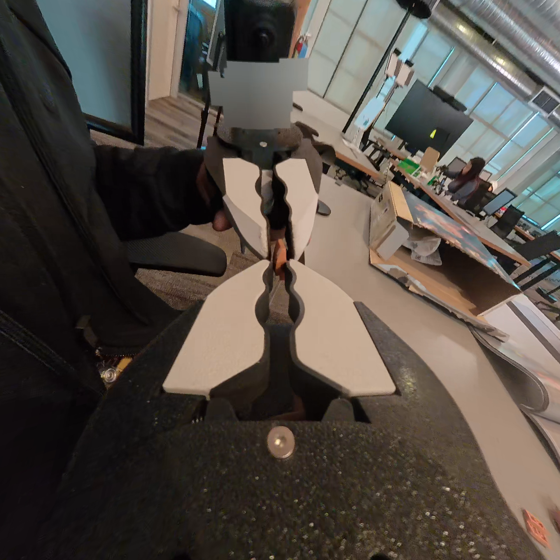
Looking through the camera, the surface at (54, 36) is about 0.400m away.
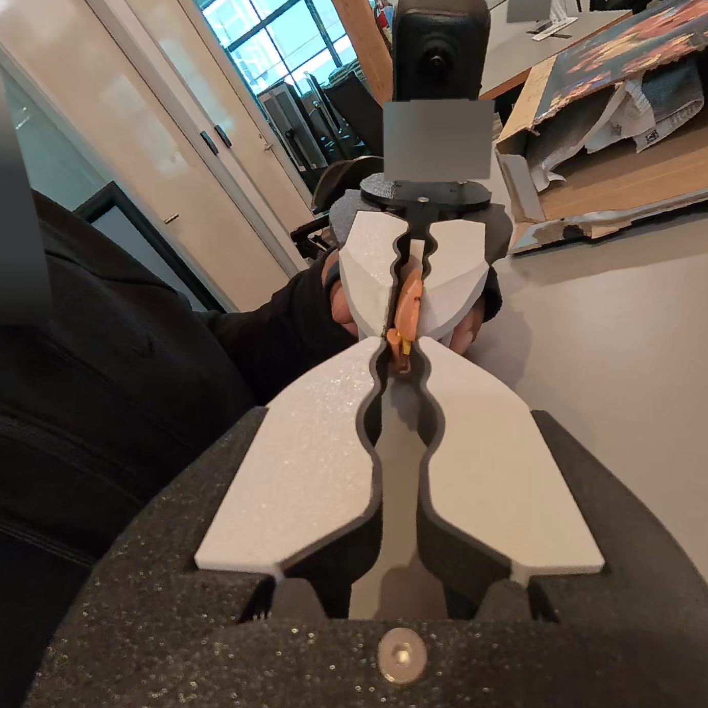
Looking through the camera, the opened cardboard box at (707, 137) is about 0.325m away.
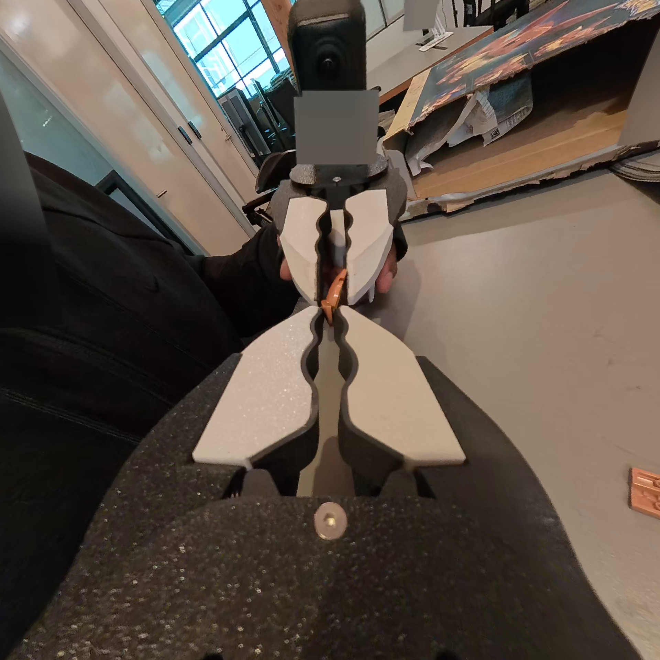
Looking through the camera, the surface at (61, 523) is about 0.145m away.
